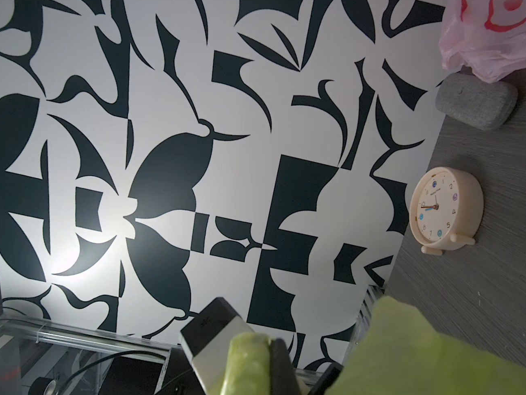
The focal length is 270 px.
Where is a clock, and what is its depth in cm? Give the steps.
Position in the image: (446, 201)
Edge pixels: (410, 205), (481, 218)
Size in pixels = sqrt((481 - 410)**2 + (218 - 205)**2) = 72 px
True size ~ 12.0 cm
Distance from the camera = focal length * true size / size in pixels = 270 * 12.0 / 72 = 45.0 cm
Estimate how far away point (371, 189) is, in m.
0.625
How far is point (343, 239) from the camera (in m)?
0.655
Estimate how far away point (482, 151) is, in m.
0.406
